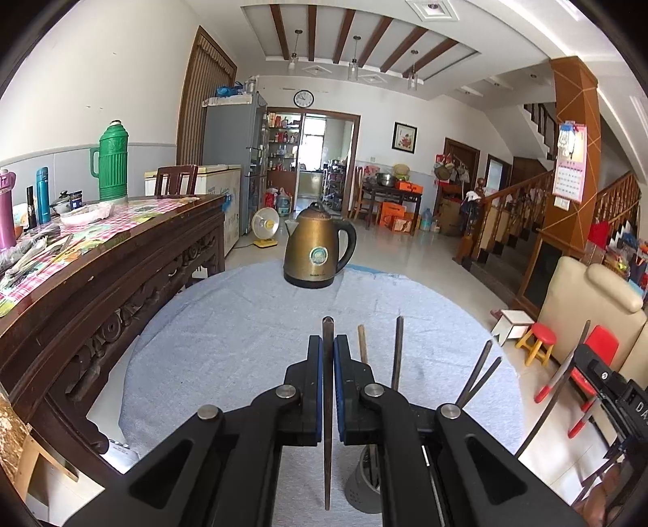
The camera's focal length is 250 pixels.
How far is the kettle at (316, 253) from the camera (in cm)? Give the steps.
Actual size ≈ 21.7 cm
Opposite edges: (301, 286), (333, 218)
Apparent size = √((333 − 301)² + (286 − 218)²) = 75 px
Distance = focal length × actual size ÷ apparent size = 250 × 21.7 ÷ 75 = 72.3 cm
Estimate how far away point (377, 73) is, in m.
3.030
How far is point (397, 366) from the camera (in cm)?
24.0
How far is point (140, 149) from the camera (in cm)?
139.4
